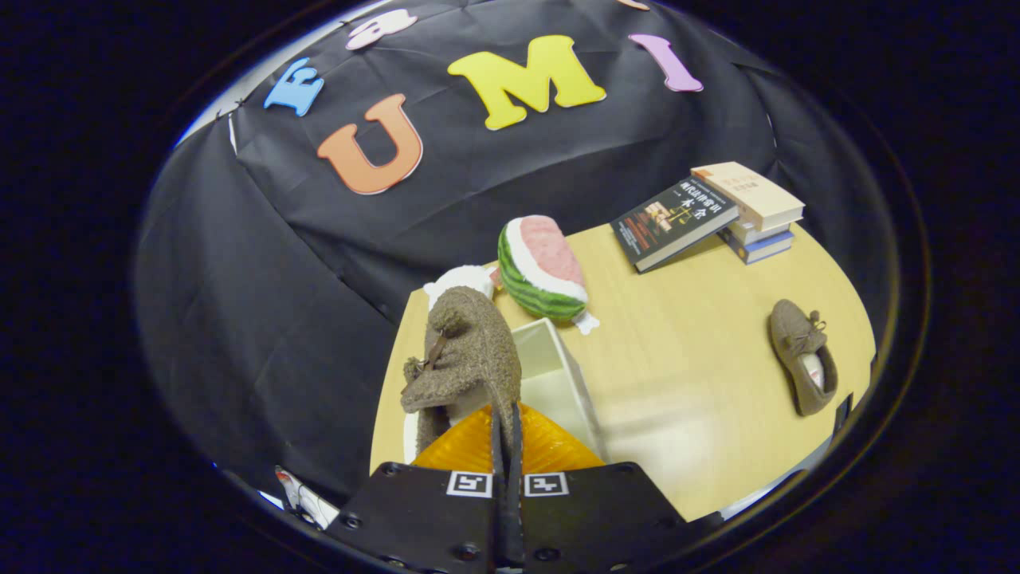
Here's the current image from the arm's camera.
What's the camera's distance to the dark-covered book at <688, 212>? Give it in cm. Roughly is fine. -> 42 cm
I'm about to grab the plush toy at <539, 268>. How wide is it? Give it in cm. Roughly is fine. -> 14 cm
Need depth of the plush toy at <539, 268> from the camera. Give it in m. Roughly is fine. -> 0.44 m
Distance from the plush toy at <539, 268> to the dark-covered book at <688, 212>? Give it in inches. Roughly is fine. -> 14 in
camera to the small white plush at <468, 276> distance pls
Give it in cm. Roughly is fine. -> 54 cm
